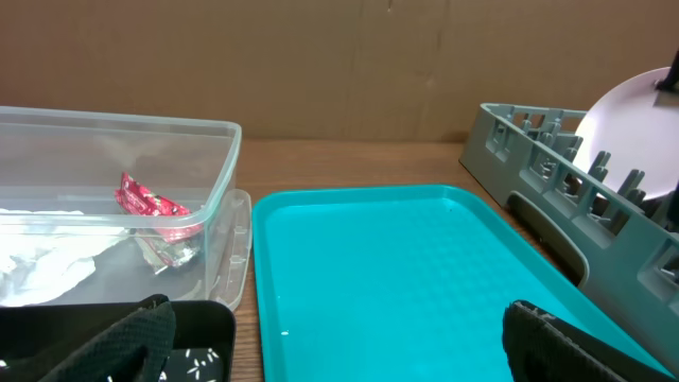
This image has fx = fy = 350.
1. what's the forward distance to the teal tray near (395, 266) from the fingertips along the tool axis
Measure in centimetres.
Roughly 21.3 cm.
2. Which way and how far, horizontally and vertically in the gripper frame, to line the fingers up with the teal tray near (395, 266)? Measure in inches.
Shift 2.2 in right and 6.0 in down.
